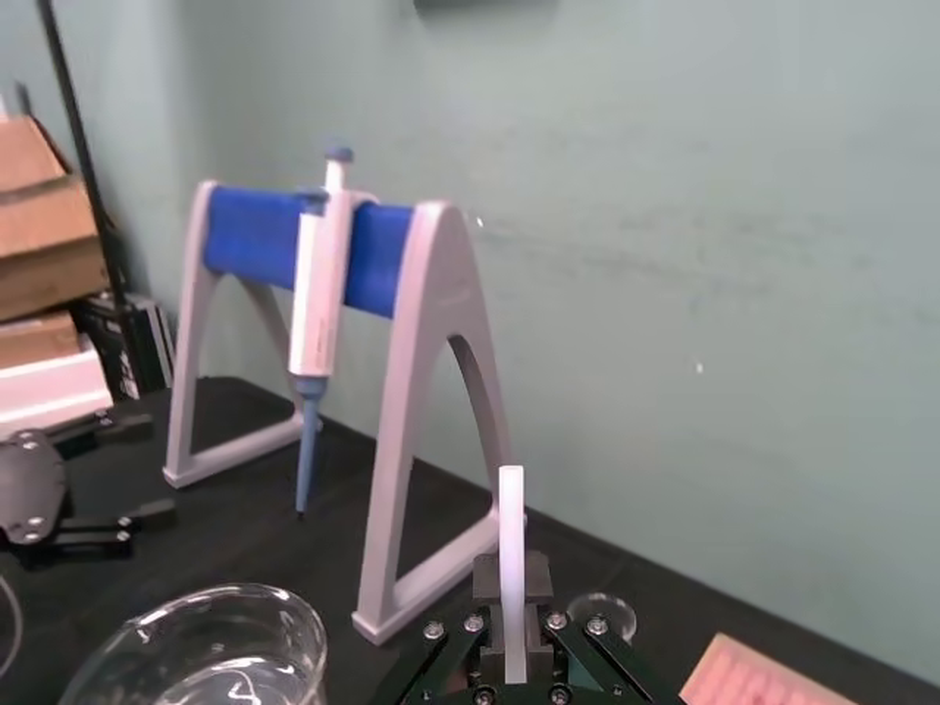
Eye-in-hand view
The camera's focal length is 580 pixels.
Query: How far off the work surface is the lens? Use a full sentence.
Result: The lens's height over the work surface is 31.2 centimeters.
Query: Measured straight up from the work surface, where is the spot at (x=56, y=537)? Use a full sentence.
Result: Relative to the work surface, the height of the spot at (x=56, y=537) is 10.9 centimeters.
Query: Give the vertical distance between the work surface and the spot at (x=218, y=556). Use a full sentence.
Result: The spot at (x=218, y=556) is 0.0 centimeters above the work surface.
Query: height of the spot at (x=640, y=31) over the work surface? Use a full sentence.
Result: Measured up from the work surface, the spot at (x=640, y=31) is at 40.2 centimeters.
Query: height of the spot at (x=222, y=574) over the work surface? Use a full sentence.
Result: Relative to the work surface, the height of the spot at (x=222, y=574) is 0.0 centimeters.
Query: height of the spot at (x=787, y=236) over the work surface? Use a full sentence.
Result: The spot at (x=787, y=236) is 21.3 centimeters above the work surface.
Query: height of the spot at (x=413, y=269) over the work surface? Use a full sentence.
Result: Measured up from the work surface, the spot at (x=413, y=269) is at 23.7 centimeters.
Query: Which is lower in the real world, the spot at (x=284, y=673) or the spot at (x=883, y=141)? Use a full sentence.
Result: Of the spot at (x=284, y=673) and the spot at (x=883, y=141), the spot at (x=284, y=673) is lower.
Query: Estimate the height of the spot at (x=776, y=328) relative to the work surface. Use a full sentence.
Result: Measured up from the work surface, the spot at (x=776, y=328) is at 12.1 centimeters.
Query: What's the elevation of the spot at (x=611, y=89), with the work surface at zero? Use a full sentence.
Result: The spot at (x=611, y=89) is 34.9 centimeters above the work surface.
